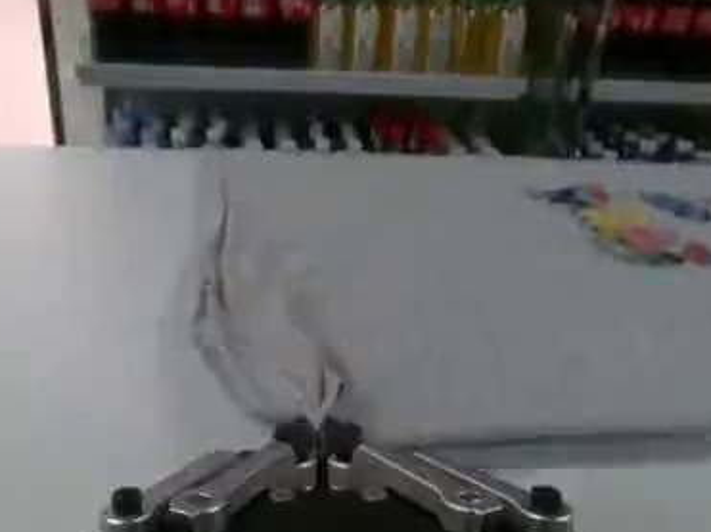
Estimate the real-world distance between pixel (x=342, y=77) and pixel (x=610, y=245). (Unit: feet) 3.0
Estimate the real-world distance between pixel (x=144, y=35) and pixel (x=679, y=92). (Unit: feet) 3.5
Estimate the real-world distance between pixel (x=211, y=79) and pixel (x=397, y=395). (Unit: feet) 3.5
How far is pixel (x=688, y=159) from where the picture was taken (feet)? 4.8
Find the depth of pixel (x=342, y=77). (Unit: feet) 4.1
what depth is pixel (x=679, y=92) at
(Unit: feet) 4.5
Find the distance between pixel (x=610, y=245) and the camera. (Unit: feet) 1.4
